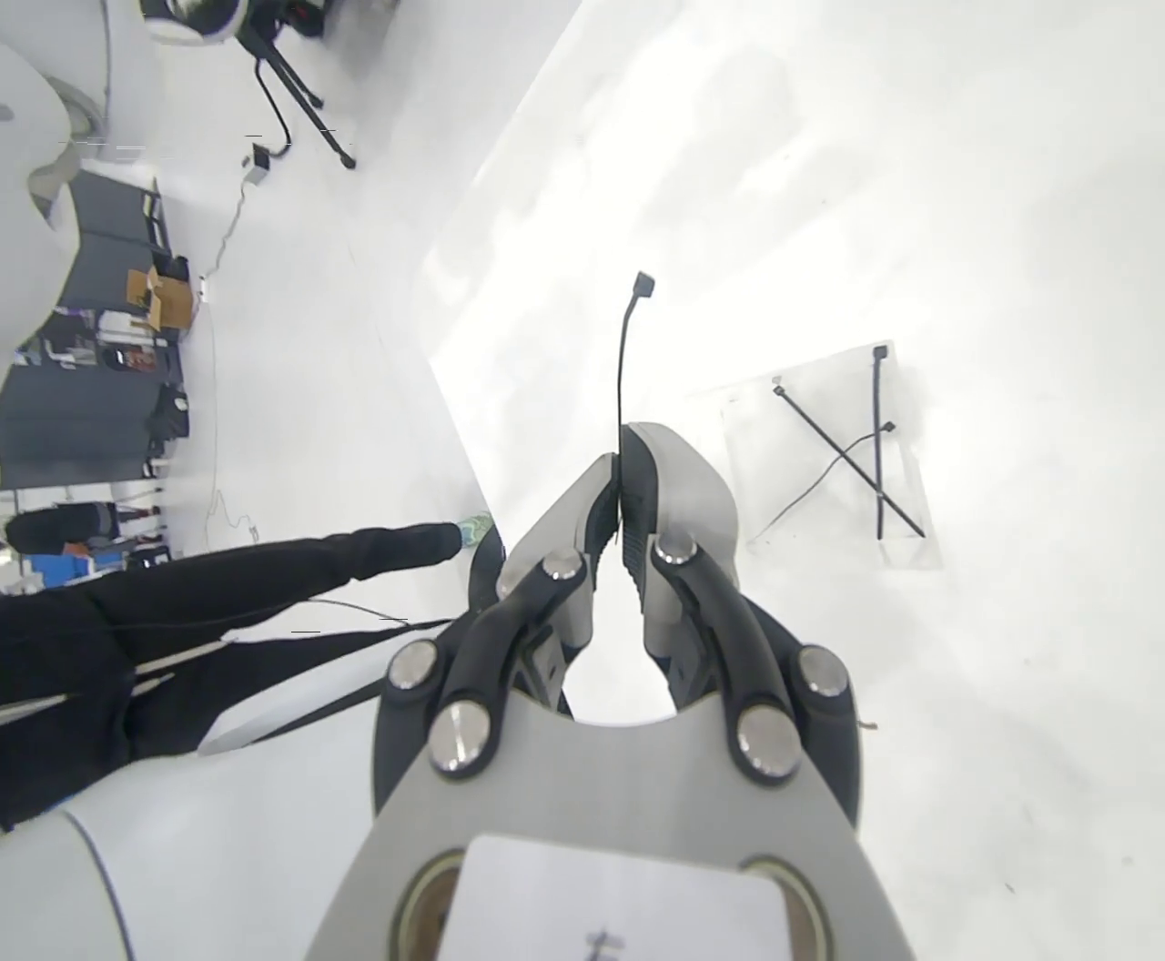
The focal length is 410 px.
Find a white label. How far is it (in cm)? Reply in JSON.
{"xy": [528, 899], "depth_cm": 4.2}
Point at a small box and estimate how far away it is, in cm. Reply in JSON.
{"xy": [167, 298], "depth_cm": 323.1}
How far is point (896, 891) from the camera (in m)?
0.200
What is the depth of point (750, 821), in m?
0.049
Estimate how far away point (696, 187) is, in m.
0.243
